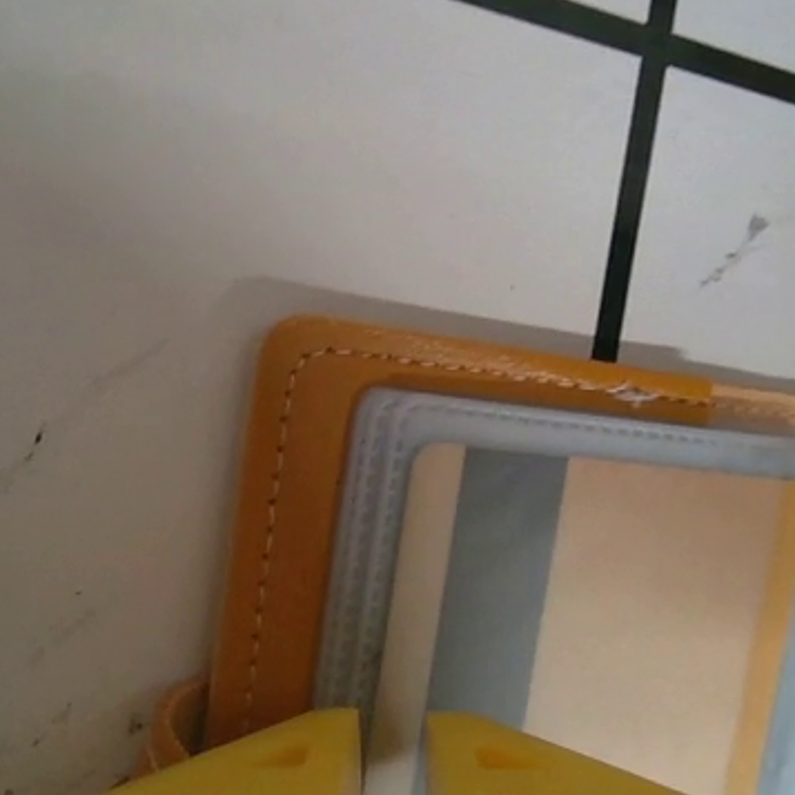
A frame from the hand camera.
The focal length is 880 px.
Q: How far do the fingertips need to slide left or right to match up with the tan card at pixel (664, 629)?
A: Right 3.4cm.
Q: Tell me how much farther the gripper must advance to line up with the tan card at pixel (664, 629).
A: Approximately 1.8cm.
